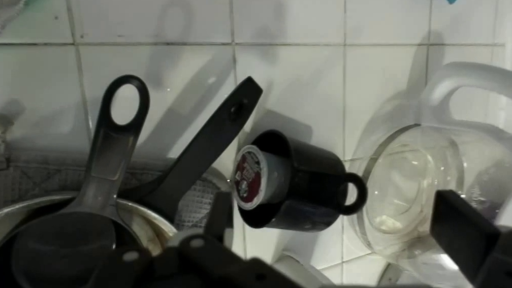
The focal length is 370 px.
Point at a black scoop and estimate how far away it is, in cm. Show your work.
Location: (314, 174)
Edge pixels: (295, 230), (315, 145)
Span in pixels = √((315 − 295)² + (230 − 145)²) = 87 px
True span ≈ 6.4 cm
Distance from the camera = focal length × true span ÷ span in pixels = 370 × 6.4 ÷ 87 = 27.2 cm
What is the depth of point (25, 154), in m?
0.24
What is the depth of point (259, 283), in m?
0.09
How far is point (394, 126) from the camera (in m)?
0.39
